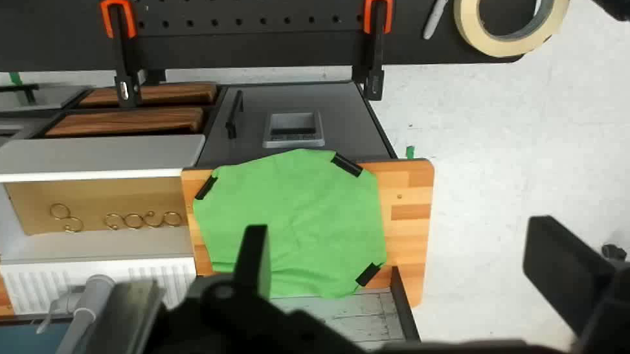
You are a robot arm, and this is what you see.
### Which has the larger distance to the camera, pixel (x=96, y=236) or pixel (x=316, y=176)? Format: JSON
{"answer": "pixel (x=96, y=236)"}

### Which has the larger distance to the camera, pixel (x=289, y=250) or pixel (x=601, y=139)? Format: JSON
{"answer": "pixel (x=601, y=139)"}

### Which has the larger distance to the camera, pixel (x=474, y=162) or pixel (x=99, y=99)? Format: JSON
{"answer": "pixel (x=474, y=162)"}

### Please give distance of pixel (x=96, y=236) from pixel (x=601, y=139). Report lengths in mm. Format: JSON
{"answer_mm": 1291}

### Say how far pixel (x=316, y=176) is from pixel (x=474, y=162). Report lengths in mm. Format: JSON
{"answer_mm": 764}

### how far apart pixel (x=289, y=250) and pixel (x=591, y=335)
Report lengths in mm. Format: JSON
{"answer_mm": 702}

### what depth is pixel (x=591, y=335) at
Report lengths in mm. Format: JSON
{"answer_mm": 88}

